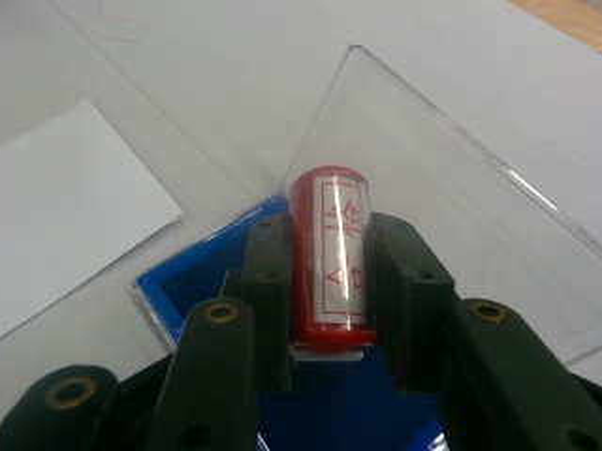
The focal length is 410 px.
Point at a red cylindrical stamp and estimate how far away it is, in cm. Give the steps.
Location: (330, 211)
Opposite edges: (331, 166), (334, 352)
Apparent size = √((334 - 331)² + (352 - 166)²) = 186 px
Physical size ≈ 4.2 cm
Depth = focal length × physical size / apparent size = 410 × 4.2 / 186 = 9.3 cm
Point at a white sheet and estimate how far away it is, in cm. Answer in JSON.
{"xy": [15, 226], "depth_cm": 20.8}
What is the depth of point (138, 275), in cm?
20.1
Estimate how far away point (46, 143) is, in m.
0.24
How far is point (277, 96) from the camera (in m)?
0.27
